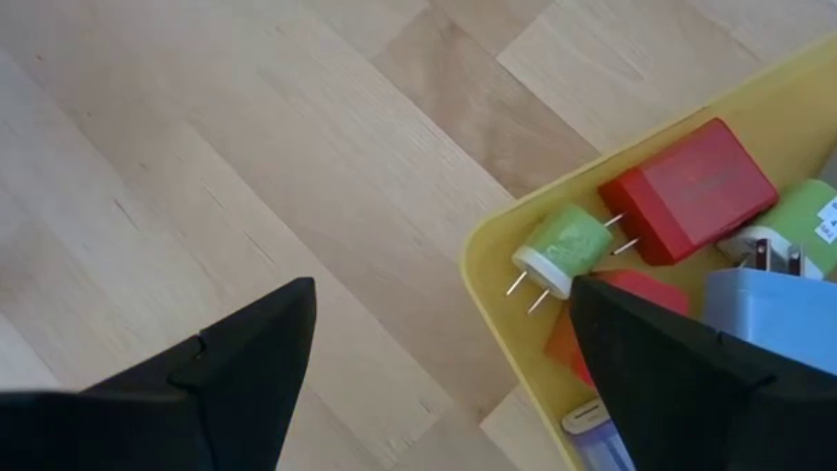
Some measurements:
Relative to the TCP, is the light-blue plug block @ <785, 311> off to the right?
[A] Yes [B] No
A
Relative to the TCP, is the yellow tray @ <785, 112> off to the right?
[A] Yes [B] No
A
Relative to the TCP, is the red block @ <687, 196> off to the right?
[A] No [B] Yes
B
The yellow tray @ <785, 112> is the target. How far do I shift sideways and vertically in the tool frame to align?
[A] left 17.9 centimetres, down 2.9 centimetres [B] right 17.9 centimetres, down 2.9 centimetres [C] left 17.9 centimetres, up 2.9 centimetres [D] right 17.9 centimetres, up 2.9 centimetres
D
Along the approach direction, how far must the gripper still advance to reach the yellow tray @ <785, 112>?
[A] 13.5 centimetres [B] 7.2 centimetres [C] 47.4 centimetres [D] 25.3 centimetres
A
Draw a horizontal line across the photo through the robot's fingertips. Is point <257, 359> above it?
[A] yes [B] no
B
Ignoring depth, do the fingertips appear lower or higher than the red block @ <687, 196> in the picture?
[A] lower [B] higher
A
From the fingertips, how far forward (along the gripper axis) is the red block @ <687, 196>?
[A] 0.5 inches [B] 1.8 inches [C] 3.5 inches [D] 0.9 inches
C
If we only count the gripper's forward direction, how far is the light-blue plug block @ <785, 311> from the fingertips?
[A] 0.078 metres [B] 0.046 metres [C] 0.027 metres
B
